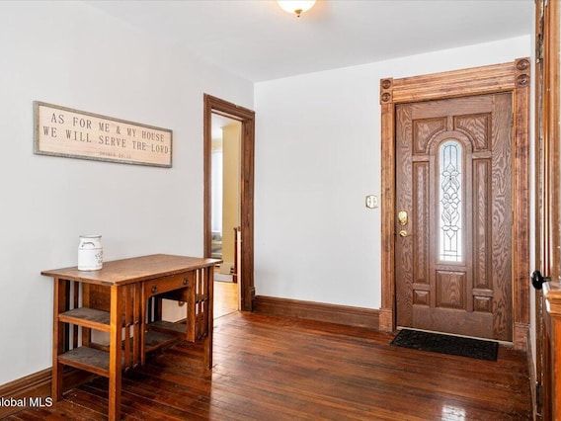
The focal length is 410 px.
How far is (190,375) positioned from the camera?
2741 mm

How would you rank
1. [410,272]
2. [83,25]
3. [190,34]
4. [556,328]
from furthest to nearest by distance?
[410,272] > [190,34] > [83,25] > [556,328]

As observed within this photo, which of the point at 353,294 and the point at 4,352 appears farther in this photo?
the point at 353,294

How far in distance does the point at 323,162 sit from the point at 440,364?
2.09 metres

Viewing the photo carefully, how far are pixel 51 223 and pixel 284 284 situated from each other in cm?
249

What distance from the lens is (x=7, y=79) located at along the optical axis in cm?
223

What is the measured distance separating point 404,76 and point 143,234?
8.83 feet

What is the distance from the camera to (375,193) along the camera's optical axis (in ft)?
12.7

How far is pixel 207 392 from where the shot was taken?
248 centimetres

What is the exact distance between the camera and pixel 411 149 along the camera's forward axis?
12.4ft

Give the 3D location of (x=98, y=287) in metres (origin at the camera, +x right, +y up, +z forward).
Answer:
(-1.11, -0.47, 2.44)

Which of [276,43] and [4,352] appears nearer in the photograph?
[4,352]

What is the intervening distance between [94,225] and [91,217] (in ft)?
0.19

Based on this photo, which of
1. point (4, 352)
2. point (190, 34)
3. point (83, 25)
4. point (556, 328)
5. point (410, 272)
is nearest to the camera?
point (556, 328)

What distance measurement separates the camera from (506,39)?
3369mm

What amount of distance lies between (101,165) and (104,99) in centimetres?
46

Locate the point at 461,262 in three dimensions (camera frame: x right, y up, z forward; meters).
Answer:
(1.58, -0.45, 3.61)

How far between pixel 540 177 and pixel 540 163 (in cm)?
8

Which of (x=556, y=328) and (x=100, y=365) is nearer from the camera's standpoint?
(x=556, y=328)

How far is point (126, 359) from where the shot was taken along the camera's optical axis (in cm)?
222

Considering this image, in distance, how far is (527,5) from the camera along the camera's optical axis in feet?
9.12

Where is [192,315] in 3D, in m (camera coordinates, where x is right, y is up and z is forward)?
(-0.57, -0.68, 2.62)

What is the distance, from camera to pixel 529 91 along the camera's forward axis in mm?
3284
